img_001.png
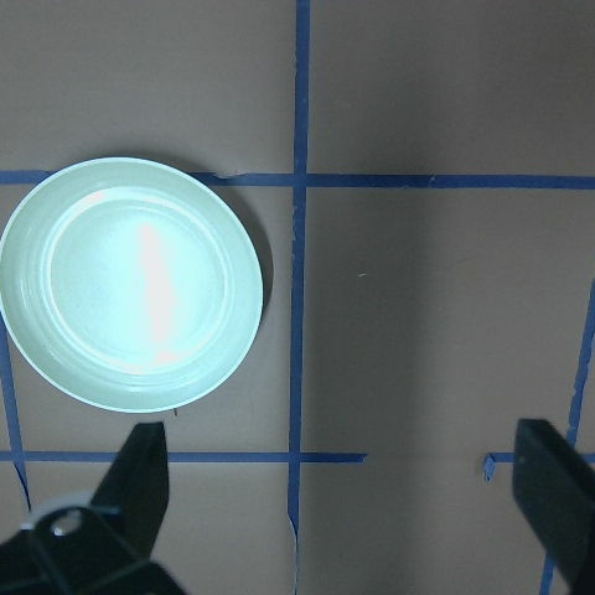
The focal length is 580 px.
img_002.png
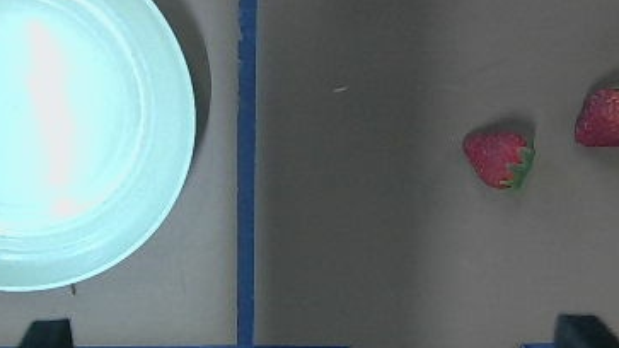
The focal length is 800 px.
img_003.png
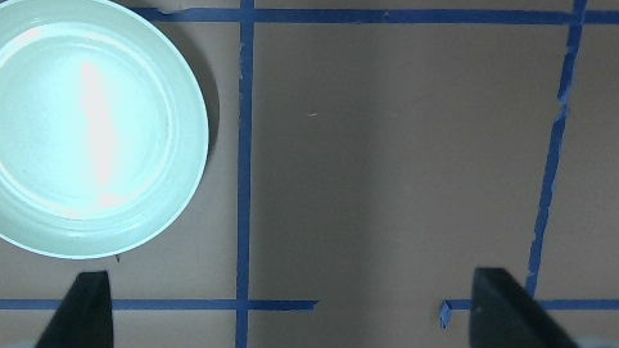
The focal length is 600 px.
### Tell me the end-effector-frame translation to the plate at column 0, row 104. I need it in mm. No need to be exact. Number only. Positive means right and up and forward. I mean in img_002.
[-154, +3, +272]

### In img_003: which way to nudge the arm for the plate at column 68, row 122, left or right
left

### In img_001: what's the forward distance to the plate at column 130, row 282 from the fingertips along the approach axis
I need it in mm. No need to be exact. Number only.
293

